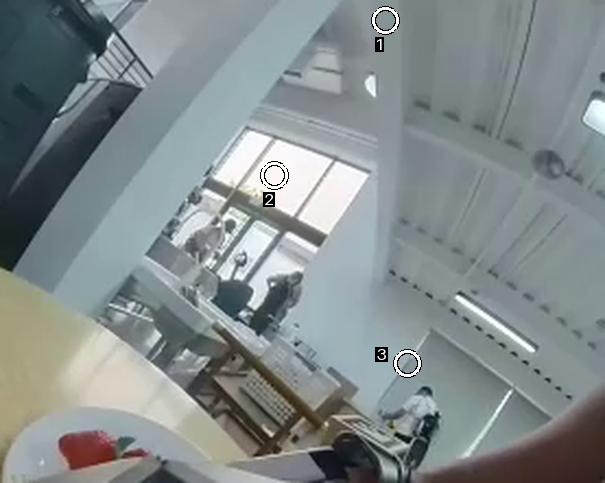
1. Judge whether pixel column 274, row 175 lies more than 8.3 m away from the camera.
Nope
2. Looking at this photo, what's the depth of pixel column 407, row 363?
Approximately 4.99 m.
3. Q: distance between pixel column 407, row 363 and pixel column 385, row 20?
They're about 4.51 m apart.
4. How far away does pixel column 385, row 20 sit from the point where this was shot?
Pixel column 385, row 20 sits about 1.78 m away.
